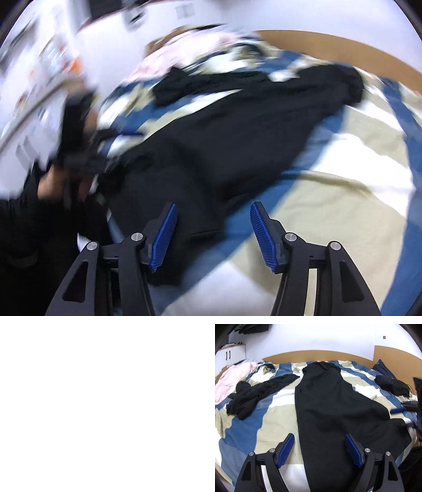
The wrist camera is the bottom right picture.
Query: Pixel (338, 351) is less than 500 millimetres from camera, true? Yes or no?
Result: No
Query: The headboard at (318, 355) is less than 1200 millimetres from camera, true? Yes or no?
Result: Yes
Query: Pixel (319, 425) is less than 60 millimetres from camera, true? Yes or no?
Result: No
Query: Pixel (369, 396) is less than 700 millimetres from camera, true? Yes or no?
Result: Yes
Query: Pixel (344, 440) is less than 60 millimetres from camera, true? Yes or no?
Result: No
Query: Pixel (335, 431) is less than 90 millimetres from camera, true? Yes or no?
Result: No
